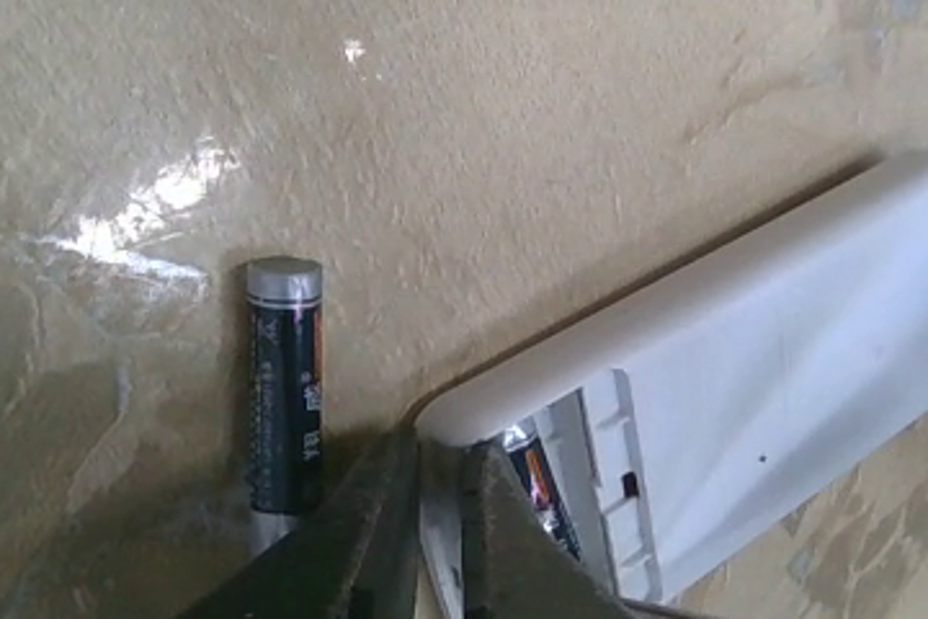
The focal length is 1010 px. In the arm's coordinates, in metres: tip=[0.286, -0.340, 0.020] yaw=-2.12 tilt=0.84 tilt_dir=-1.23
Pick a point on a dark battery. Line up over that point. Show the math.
Dark battery: pixel (287, 388)
Where the gripper would land: (440, 460)
Error right in the picture ≈ -0.024 m
Error up in the picture ≈ 0.016 m
Picture right, in the arm's axes = (cos(yaw), sin(yaw)) = (cos(-2.12), sin(-2.12)) = (-0.522, -0.853)
Picture up, in the arm's axes = (-sin(yaw), cos(yaw)) = (0.853, -0.522)
Move = error right * picture right + error up * picture up = -0.024 * (-0.522, -0.853) + 0.016 * (0.853, -0.522) = (0.026, 0.012) m
Goal = tip + move = (0.286, -0.340) + (0.026, 0.012) = (0.312, -0.328) m
Distance to move = sqrt(0.026^2 + 0.012^2) = 0.029 m
Lined up before moving (within 0.02 m)? 0.029 >= 0.02, so no
